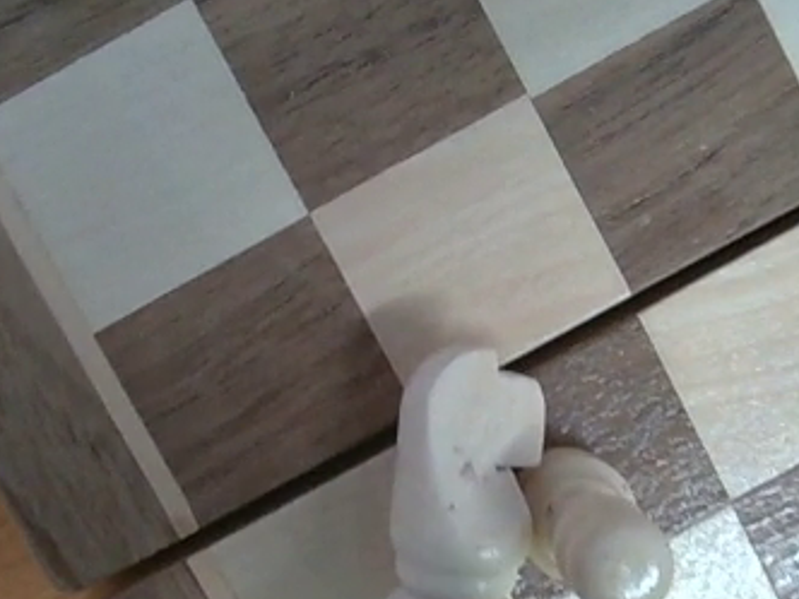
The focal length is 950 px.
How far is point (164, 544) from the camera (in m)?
0.119
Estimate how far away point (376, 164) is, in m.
0.116
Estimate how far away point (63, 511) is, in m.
0.118
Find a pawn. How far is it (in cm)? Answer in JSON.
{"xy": [600, 544], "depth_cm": 9.4}
